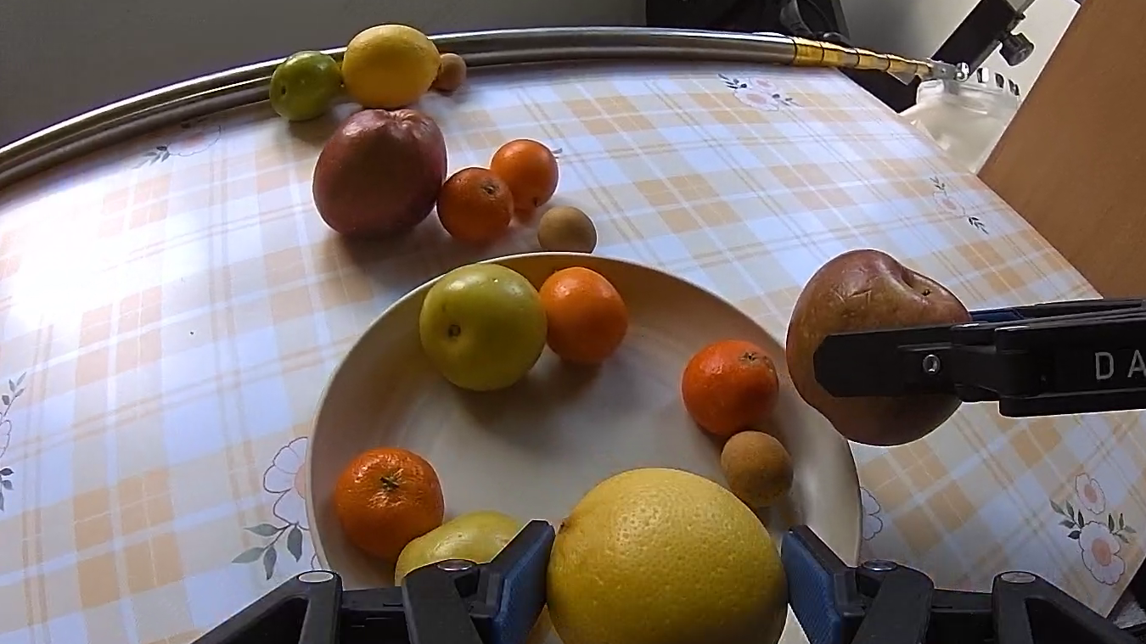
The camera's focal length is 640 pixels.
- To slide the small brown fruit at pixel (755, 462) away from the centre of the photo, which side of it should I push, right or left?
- left
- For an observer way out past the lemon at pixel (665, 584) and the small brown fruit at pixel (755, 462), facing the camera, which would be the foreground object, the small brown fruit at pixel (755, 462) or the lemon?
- the small brown fruit
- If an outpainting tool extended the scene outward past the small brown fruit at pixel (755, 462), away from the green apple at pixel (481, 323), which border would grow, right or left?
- right
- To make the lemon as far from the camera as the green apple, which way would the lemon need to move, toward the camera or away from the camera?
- away from the camera
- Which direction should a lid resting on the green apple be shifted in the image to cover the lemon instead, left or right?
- right
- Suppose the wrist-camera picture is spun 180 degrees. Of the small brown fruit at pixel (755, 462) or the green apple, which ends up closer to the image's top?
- the small brown fruit
